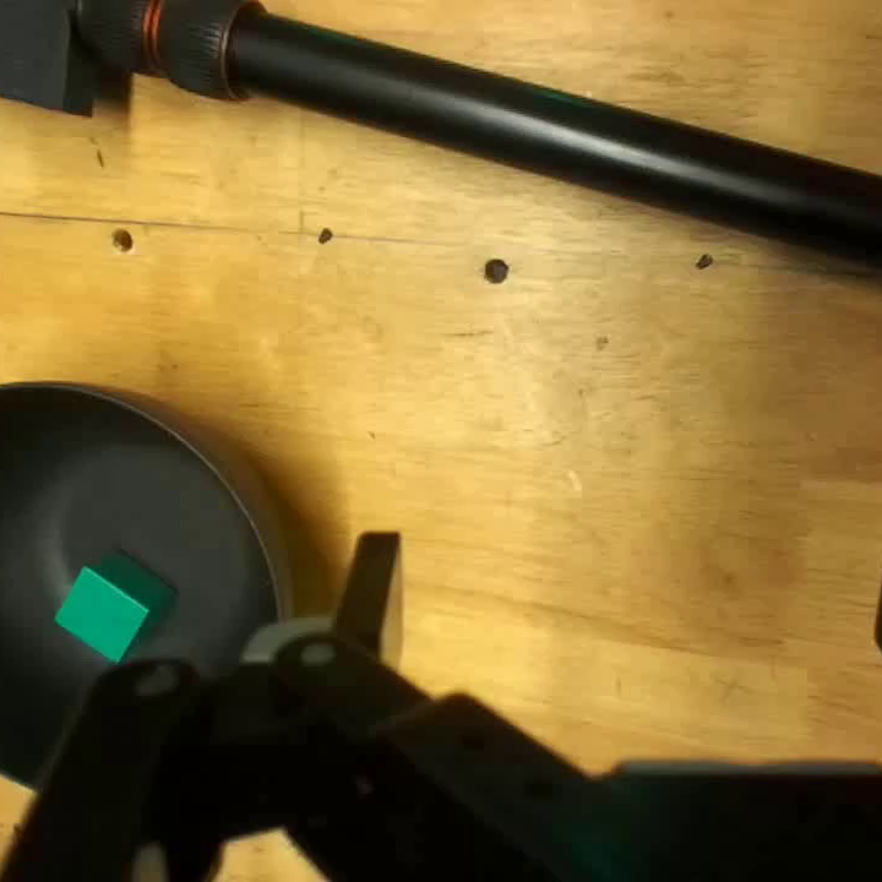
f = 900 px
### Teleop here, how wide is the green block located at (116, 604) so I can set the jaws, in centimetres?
4 cm

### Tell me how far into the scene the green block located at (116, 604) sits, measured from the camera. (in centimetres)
38 cm

